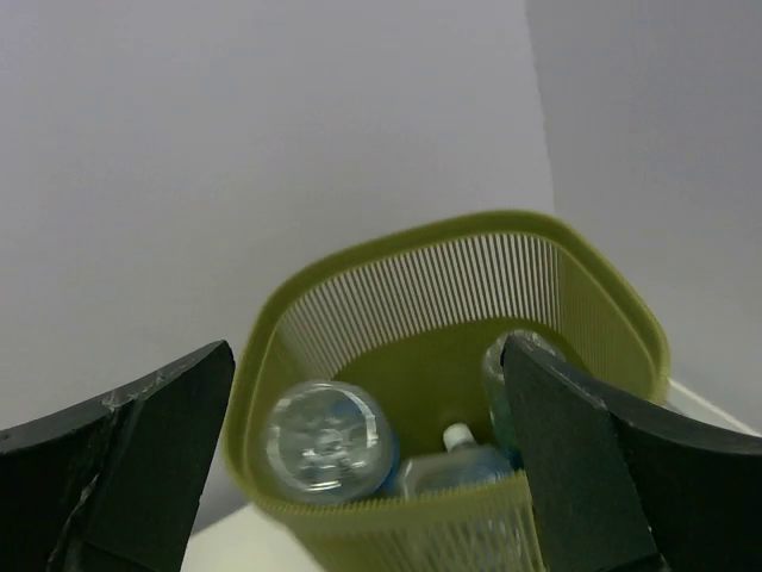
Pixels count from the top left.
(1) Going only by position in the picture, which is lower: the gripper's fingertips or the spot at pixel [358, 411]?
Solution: The spot at pixel [358, 411].
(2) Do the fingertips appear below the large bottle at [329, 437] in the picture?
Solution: No.
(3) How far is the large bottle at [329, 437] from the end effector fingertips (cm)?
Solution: About 12.0 cm.
